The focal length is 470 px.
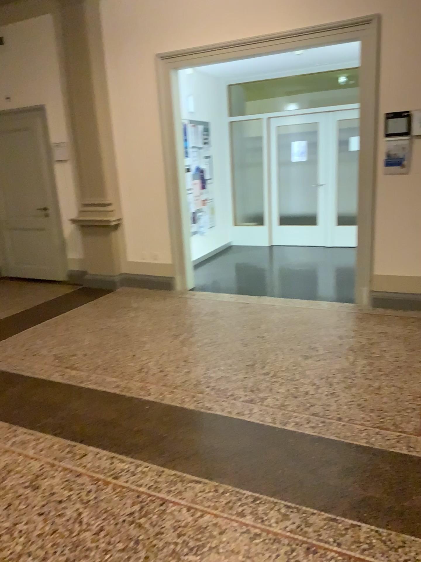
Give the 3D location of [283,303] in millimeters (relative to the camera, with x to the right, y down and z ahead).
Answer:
(761, 292, 4848)

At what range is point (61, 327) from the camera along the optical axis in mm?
4500

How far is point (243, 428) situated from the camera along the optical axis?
2.65 m

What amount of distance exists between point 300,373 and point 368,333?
0.94 metres

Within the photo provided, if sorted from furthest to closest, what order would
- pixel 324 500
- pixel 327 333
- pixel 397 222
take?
pixel 397 222
pixel 327 333
pixel 324 500

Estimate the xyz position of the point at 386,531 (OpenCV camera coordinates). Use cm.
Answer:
(71, 103, 187)

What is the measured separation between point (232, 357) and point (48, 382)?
1.37 meters

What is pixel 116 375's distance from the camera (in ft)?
11.2

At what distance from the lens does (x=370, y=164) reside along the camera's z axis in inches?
170

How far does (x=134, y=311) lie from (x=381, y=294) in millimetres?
2471

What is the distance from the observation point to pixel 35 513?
82.1 inches

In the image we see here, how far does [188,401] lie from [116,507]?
0.96 metres

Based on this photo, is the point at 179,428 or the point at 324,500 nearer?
the point at 324,500

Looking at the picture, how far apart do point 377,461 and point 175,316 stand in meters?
2.66

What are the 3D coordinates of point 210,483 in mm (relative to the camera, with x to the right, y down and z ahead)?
(4, 986, 2215)

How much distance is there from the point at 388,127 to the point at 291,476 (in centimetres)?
324

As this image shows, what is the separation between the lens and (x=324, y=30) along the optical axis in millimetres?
4184

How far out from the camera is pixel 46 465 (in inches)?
95.4

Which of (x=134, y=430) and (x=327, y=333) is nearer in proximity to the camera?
(x=134, y=430)

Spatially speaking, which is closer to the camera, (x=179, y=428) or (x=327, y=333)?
(x=179, y=428)

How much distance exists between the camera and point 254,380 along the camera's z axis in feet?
10.6

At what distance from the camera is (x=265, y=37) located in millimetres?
4281

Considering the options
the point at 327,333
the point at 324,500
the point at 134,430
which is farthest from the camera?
the point at 327,333
